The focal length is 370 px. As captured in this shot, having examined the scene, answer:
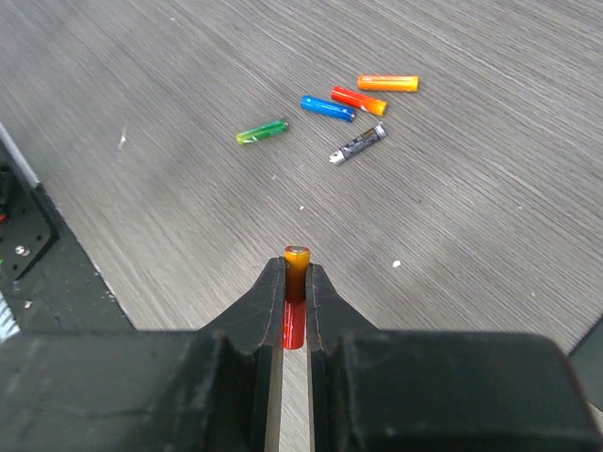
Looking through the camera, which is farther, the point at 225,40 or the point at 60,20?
the point at 60,20

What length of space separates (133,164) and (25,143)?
159 mm

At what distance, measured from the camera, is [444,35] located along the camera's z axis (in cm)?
26.1

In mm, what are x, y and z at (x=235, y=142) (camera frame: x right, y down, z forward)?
(-56, -69, 306)

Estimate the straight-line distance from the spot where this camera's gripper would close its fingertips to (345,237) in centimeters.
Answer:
11.7

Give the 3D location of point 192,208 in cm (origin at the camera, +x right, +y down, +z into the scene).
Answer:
(-9.2, -1.5, 30.9)

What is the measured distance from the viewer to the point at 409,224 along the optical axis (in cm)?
24.8

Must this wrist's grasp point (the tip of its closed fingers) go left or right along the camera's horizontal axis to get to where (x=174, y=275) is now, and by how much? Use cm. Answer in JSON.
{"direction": "left", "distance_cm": 10.3}

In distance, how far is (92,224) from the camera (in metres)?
0.34

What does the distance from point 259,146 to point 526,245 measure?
20.1cm

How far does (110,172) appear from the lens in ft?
1.14

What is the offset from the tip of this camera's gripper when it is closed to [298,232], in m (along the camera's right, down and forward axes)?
(-0.001, -0.013, 0.125)

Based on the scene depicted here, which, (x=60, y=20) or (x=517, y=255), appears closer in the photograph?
(x=517, y=255)

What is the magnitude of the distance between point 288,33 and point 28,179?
0.31 metres

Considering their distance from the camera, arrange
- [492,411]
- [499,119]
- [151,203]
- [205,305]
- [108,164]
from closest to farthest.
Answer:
[492,411], [499,119], [205,305], [151,203], [108,164]

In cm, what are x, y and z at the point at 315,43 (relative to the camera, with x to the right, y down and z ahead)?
(1.0, -14.6, 29.5)

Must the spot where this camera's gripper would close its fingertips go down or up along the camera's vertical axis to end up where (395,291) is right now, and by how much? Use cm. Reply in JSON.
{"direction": "down", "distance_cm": 2.5}

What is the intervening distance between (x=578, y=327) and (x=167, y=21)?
0.41 metres

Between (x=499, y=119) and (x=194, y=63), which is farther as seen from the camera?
(x=194, y=63)

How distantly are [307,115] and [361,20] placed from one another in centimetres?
8.5

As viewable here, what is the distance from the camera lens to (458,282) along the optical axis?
9.14 inches

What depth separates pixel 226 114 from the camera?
31.3 cm

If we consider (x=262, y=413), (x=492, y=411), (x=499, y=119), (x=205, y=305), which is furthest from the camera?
(x=205, y=305)

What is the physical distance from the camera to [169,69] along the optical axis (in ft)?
1.13

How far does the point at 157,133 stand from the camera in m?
0.34

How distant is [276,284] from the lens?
0.11 m

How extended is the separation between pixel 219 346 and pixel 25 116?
19.27 inches
